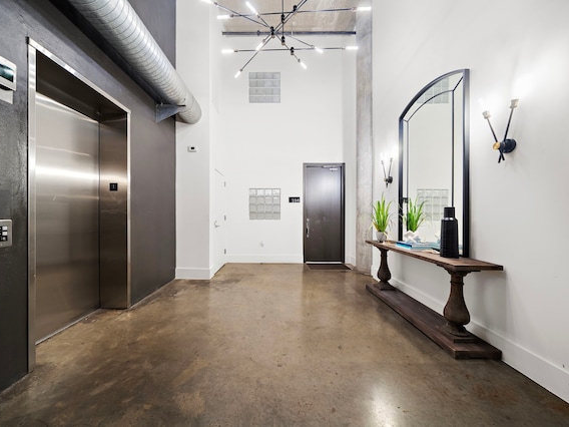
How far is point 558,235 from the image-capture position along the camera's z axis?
5.11ft

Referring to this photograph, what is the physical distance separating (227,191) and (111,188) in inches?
116

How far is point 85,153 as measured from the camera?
7.92 feet

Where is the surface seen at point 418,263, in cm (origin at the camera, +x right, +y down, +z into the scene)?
(164, 61, 298)

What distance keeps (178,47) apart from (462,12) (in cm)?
395

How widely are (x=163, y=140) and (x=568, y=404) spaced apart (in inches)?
185

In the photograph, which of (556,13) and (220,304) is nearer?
(556,13)

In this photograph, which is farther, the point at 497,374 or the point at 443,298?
the point at 443,298

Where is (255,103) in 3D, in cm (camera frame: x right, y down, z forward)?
(-70, -261, 552)

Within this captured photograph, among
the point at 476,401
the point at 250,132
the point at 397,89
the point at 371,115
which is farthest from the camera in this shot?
the point at 250,132

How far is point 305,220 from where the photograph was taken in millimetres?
5582

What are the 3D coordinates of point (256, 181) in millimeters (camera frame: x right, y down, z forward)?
(-677, -752, 5535)

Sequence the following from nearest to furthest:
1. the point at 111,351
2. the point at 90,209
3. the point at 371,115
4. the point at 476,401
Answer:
the point at 476,401, the point at 111,351, the point at 90,209, the point at 371,115

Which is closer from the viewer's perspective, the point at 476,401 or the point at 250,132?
the point at 476,401

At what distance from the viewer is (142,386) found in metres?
1.47

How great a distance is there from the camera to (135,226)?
279 centimetres

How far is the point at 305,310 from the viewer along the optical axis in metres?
2.80

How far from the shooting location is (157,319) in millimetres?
2439

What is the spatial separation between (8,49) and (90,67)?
0.76 m

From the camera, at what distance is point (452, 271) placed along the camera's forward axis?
6.54 feet

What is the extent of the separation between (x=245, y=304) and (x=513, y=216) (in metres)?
2.72

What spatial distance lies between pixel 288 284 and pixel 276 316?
4.12ft

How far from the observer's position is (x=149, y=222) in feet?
10.2
